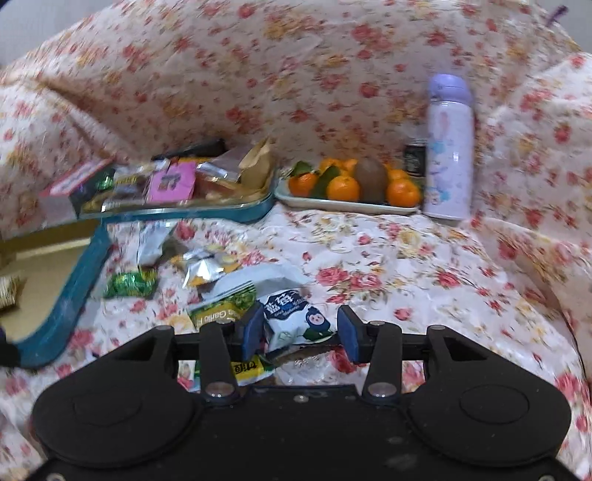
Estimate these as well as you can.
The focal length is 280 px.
* **distance camera to point x=326, y=369 (inches):** 6
* **distance camera to point x=487, y=157 (inches):** 12
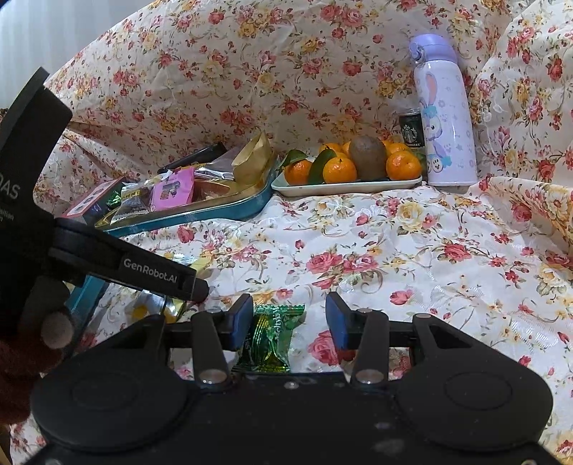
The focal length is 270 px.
* **distance camera to point x=257, y=359 (inches):** 5
* **distance camera to point x=317, y=218 (inches):** 11
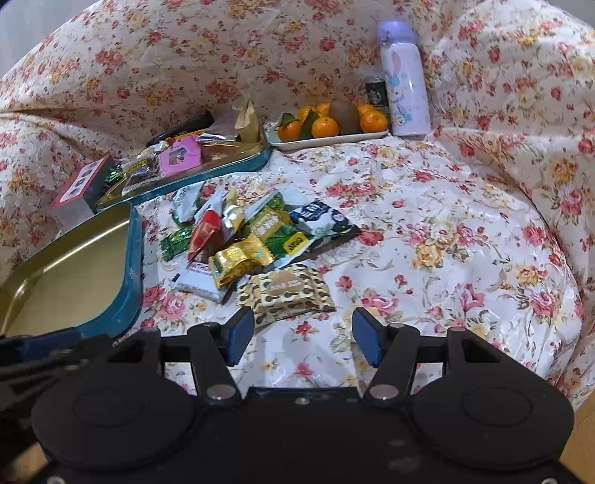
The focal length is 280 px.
* **distance camera to point x=468, y=290 (inches):** 7
* **distance camera to point x=366, y=322 (inches):** 4
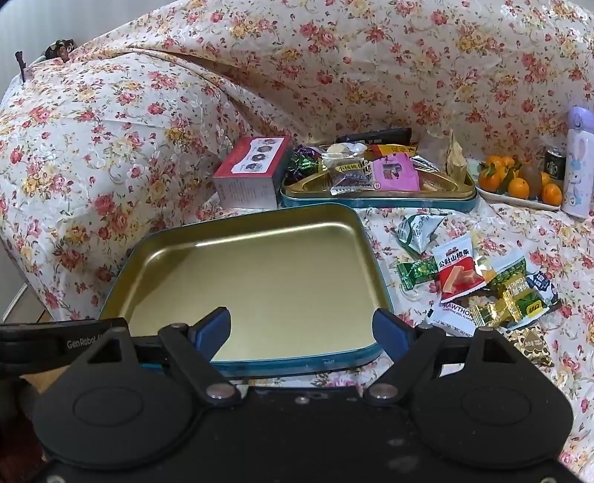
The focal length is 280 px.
* **distance camera to point x=332, y=123 (inches):** 20
* **distance camera to point x=388, y=25 (inches):** 13
